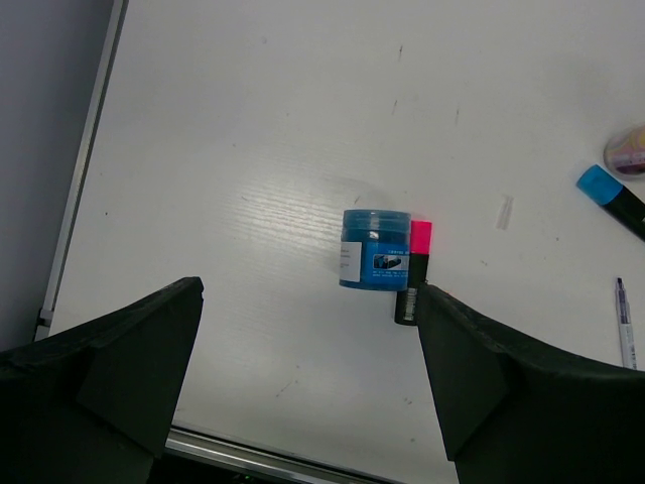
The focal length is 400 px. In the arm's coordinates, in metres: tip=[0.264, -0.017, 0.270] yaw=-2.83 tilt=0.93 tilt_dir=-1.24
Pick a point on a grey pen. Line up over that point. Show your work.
Grey pen: at (628, 350)
Where the gripper would land: (323, 275)
Error right in the picture ≈ 0.304 m
Error up in the picture ≈ -0.073 m
Picture right, in the arm's axes = (cos(yaw), sin(yaw)) = (cos(-2.83), sin(-2.83)) = (-0.952, -0.307)
Picture up, in the arm's axes = (-sin(yaw), cos(yaw)) = (0.307, -0.952)
Move = error right × picture right + error up × picture up = 0.304 × (-0.952, -0.307) + (-0.073) × (0.307, -0.952) = (-0.312, -0.024) m
Goal = tip + move = (0.264, -0.017) + (-0.312, -0.024) = (-0.048, -0.041) m
Distance to move = √((-0.312)² + (-0.024)²) = 0.313 m
Lined up before moving (within 0.02 m)? 0.313 ≥ 0.02, so no
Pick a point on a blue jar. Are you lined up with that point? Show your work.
Blue jar: at (375, 239)
Where the gripper would land: (323, 275)
Error right in the picture ≈ 0.046 m
Error up in the picture ≈ 0.032 m
Picture right, in the arm's axes = (cos(yaw), sin(yaw)) = (cos(-2.83), sin(-2.83)) = (-0.952, -0.307)
Picture up, in the arm's axes = (-sin(yaw), cos(yaw)) = (0.307, -0.952)
Move = error right × picture right + error up × picture up = 0.046 × (-0.952, -0.307) + 0.032 × (0.307, -0.952) = (-0.034, -0.045) m
Goal = tip + move = (0.264, -0.017) + (-0.034, -0.045) = (0.230, -0.062) m
Distance to move = √((-0.034)² + (-0.045)²) = 0.056 m
Lined up (within 0.02 m)? 0.056 ≥ 0.02, so no
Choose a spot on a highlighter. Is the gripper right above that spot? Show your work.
Highlighter: at (599, 186)
Where the gripper would land: (323, 275)
Error right in the picture ≈ 0.269 m
Error up in the picture ≈ 0.089 m
Picture right, in the arm's axes = (cos(yaw), sin(yaw)) = (cos(-2.83), sin(-2.83)) = (-0.952, -0.307)
Picture up, in the arm's axes = (-sin(yaw), cos(yaw)) = (0.307, -0.952)
Move = error right × picture right + error up × picture up = 0.269 × (-0.952, -0.307) + 0.089 × (0.307, -0.952) = (-0.229, -0.167) m
Goal = tip + move = (0.264, -0.017) + (-0.229, -0.167) = (0.035, -0.184) m
Distance to move = √((-0.229)² + (-0.167)²) = 0.283 m
Lined up (within 0.02 m)? 0.283 ≥ 0.02, so no
